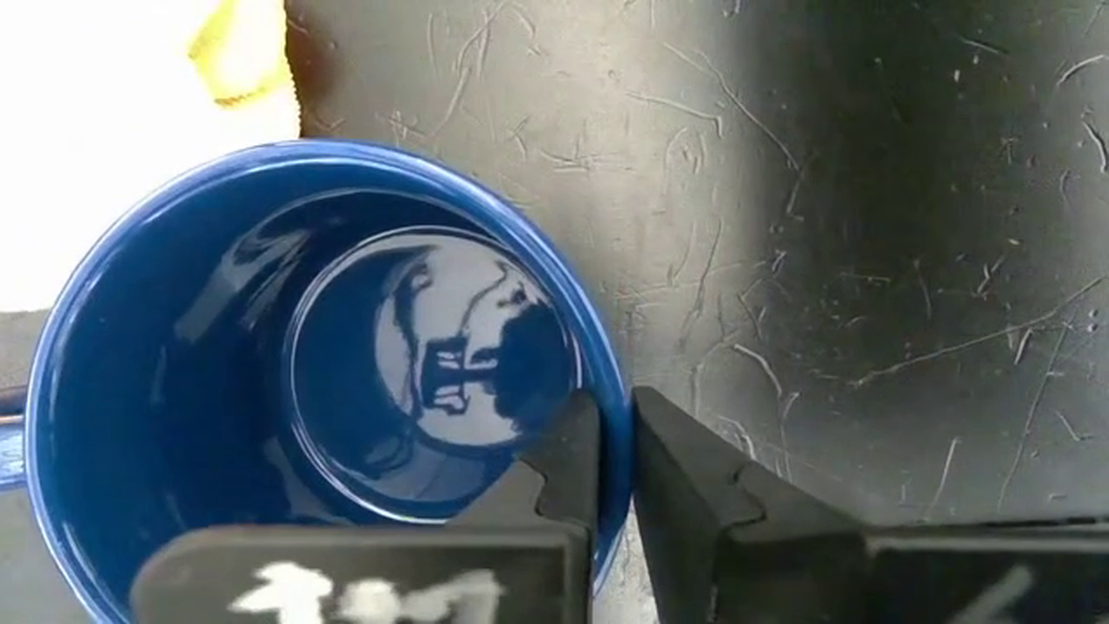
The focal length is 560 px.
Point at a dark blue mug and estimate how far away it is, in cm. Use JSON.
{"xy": [324, 330], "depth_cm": 15.4}
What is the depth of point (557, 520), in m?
0.059
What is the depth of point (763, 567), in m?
0.050
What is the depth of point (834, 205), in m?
0.179
